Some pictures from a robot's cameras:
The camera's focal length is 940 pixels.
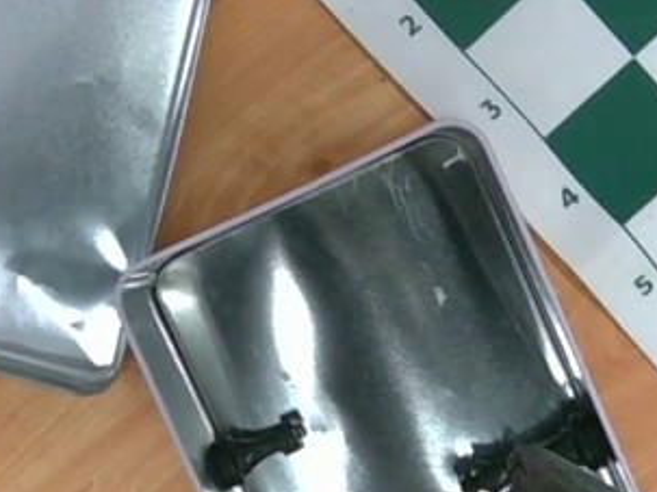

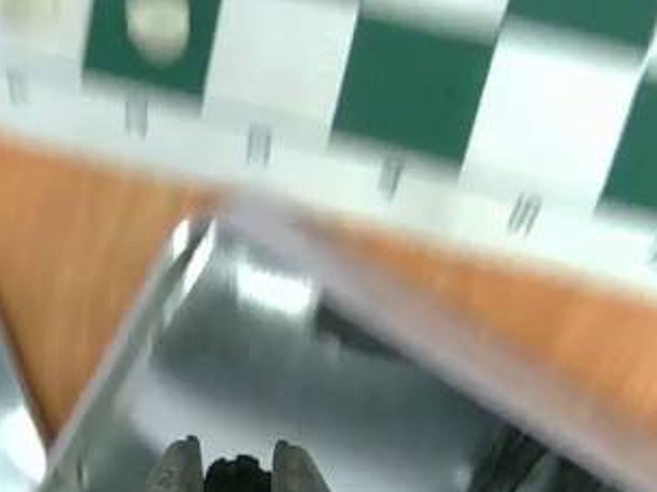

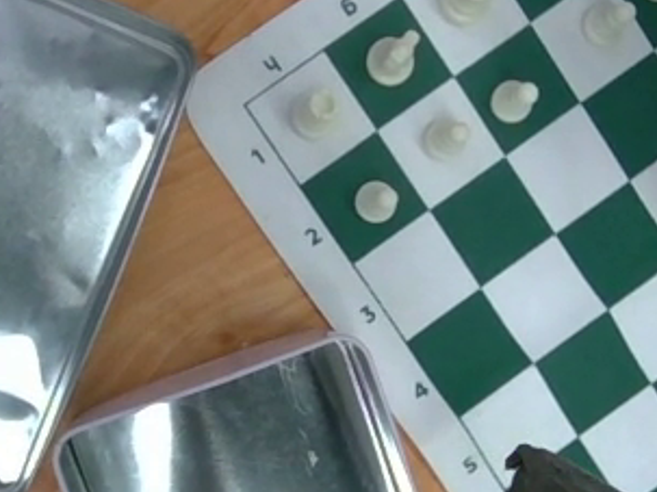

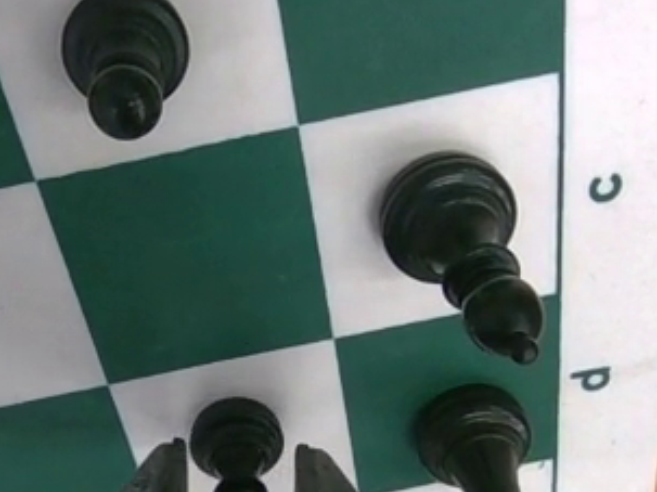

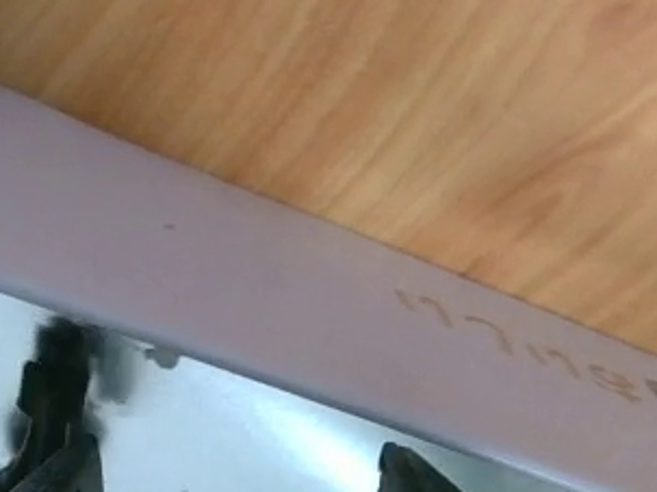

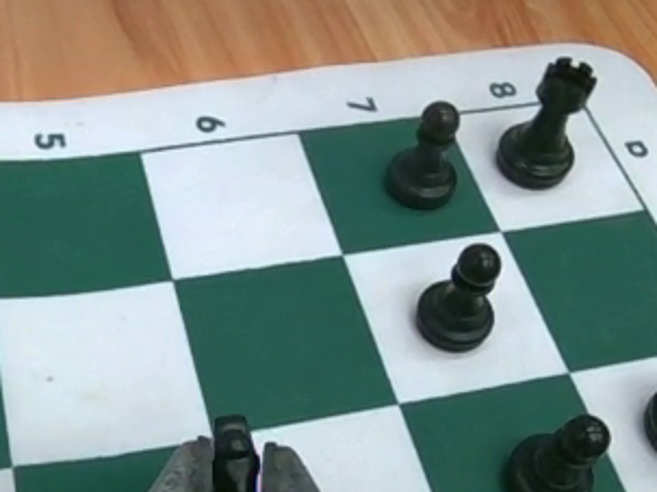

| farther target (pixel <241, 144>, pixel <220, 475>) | Pixel <241, 144> |
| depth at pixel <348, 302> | 0.196m |
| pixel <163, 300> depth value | 0.189m |
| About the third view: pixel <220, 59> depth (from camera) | 0.367m |
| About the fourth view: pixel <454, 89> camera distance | 0.133m |
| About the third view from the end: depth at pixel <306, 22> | 0.124m |
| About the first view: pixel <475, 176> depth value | 0.298m |
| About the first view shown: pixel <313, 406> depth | 0.313m |
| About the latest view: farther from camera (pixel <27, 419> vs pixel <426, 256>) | Pixel <426, 256> |
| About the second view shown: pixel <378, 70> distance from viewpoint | 0.258m |
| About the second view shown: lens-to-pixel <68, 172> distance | 0.277m |
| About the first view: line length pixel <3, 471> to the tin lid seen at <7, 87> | 0.134m |
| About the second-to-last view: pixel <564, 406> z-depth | 0.123m |
